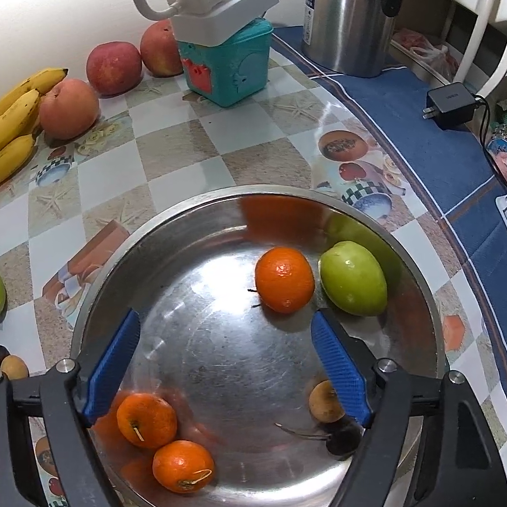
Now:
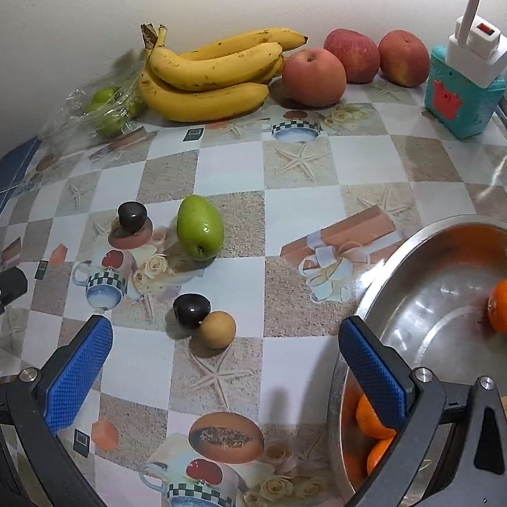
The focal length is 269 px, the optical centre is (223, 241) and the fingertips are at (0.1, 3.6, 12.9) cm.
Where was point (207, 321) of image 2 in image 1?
[1, 366]
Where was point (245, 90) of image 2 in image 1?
[13, 148]
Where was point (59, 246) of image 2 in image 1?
out of view
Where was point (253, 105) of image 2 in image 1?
[24, 158]
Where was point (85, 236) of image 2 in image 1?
out of view
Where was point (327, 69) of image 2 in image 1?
[67, 100]
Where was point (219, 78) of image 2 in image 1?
out of view
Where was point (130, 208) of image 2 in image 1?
out of view
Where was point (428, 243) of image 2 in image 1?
[146, 244]
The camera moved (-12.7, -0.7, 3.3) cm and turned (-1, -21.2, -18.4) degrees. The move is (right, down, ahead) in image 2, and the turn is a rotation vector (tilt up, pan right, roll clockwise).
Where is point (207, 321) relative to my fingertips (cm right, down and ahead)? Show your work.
Match in image 1: (1, 366)
Lens distortion: too large to triangulate
Depth ≈ 17.0 cm
Right of the camera ≈ -1.0 cm
Down from the camera ≈ 5.3 cm
Offset = (right, down, depth) − fingertips = (-1.0, 5.3, 17.0) − (0.1, 3.6, 12.9) = (-1.1, 1.7, 4.1) cm
Between the fingers? no
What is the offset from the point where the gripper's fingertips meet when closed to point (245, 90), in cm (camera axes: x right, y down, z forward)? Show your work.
Match in image 1: (13, 148)
Lens distortion: too large to triangulate
Depth ≈ 26.3 cm
Right of the camera ≈ 2.4 cm
Down from the camera ≈ -16.6 cm
Offset = (right, down, depth) − fingertips = (2.4, -16.6, 26.3) − (0.1, 3.6, 12.9) = (2.3, -20.2, 13.4) cm
Between the fingers? no
